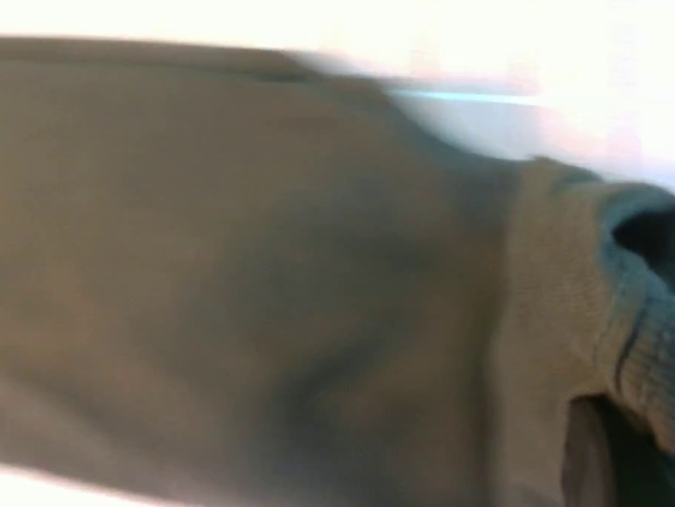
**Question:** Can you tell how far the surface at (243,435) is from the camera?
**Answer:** approximately 13.6in

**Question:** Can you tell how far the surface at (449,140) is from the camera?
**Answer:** approximately 13.0in

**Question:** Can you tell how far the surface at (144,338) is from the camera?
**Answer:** approximately 14.3in

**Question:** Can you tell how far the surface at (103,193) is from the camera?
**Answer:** approximately 14.9in

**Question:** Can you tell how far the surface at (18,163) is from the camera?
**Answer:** approximately 15.5in

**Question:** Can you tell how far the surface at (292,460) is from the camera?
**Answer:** approximately 13.4in

